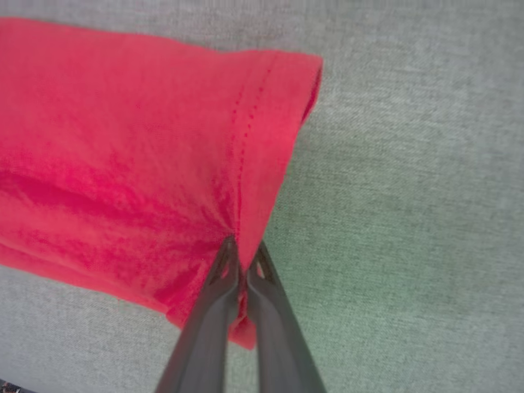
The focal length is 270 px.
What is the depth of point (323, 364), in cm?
12.2
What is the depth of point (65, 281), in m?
0.133
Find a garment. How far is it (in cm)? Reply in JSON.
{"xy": [93, 143], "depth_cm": 10.8}
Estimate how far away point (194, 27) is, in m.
0.101
